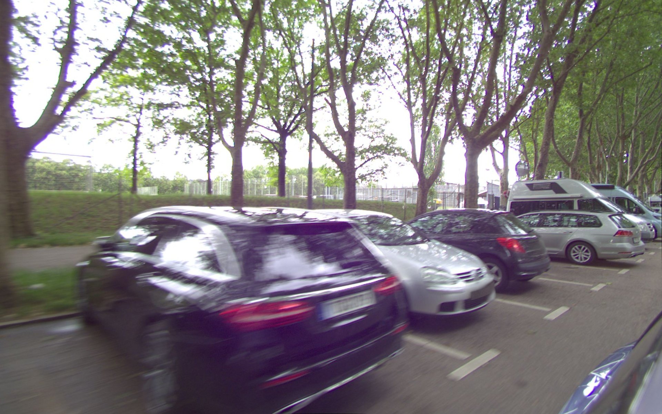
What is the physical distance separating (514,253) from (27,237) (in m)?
12.9

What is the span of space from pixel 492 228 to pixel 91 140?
26389 millimetres

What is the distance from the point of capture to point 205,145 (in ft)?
75.8

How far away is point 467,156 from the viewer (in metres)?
13.7

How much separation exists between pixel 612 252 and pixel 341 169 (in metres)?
12.4

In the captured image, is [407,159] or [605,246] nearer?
[605,246]

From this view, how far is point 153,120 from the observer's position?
65.7 feet

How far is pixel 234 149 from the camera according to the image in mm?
14242

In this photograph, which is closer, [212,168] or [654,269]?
[654,269]

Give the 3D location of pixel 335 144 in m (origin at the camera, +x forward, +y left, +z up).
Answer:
(36.95, -1.03, 6.06)

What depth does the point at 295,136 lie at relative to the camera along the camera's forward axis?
3332 centimetres

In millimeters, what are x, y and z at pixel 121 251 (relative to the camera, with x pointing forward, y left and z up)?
(3691, 2211, -502)

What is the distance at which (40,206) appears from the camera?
13852mm

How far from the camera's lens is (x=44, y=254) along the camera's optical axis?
8614mm

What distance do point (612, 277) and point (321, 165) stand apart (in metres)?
29.5

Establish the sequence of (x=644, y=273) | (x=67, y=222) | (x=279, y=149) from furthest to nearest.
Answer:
(x=279, y=149)
(x=67, y=222)
(x=644, y=273)

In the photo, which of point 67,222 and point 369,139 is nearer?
point 67,222

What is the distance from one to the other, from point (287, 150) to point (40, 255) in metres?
22.8

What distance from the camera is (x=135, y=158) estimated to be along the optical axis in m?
24.1

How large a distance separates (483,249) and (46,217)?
1525 centimetres

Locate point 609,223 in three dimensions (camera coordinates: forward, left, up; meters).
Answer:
(8.83, -7.29, -0.50)

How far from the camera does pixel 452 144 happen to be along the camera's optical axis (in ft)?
117

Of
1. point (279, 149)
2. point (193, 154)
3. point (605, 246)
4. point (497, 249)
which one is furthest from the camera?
point (279, 149)
